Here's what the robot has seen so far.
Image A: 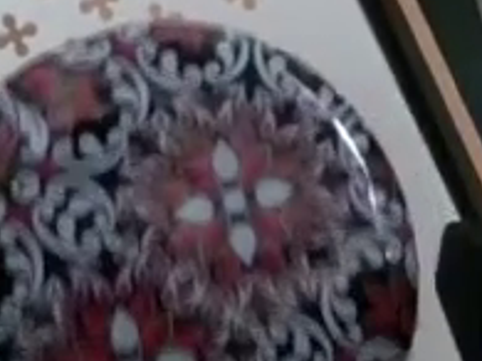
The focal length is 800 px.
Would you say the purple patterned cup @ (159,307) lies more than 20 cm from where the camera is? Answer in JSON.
{"value": false}
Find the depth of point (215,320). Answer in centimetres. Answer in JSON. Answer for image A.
{"value_cm": 9.6}
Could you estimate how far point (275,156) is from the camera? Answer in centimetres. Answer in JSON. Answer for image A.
{"value_cm": 9.9}
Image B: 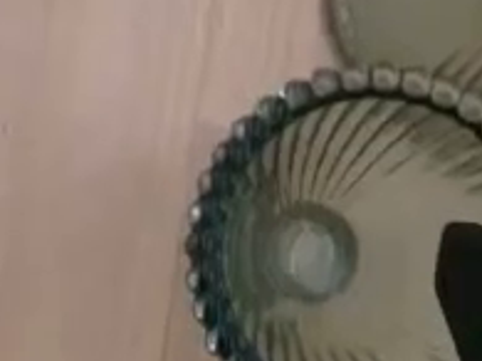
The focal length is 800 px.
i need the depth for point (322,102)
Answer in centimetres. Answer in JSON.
{"value_cm": 15.1}
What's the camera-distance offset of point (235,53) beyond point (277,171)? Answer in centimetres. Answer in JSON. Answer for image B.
{"value_cm": 8.0}
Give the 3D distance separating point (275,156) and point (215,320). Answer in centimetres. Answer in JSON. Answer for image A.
{"value_cm": 2.1}
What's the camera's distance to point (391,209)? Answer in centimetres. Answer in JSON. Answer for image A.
{"value_cm": 10.4}
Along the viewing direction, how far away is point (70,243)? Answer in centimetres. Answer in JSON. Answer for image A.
{"value_cm": 9.1}
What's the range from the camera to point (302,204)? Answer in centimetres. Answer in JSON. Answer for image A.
{"value_cm": 10.0}
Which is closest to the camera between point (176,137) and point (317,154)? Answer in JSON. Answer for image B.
{"value": "point (317,154)"}
